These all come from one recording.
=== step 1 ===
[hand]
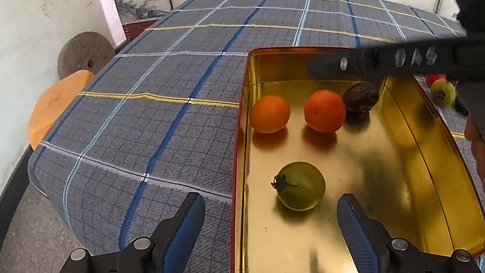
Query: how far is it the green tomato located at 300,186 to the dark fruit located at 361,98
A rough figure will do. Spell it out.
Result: twelve centimetres
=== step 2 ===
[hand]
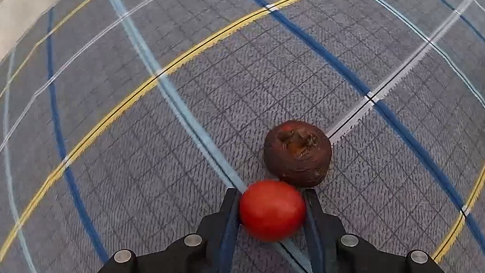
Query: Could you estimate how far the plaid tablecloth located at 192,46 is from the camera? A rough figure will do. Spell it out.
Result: sixteen centimetres
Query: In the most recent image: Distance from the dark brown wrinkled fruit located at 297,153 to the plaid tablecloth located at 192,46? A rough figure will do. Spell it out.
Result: twelve centimetres
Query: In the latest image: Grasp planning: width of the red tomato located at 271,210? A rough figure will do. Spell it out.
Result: three centimetres
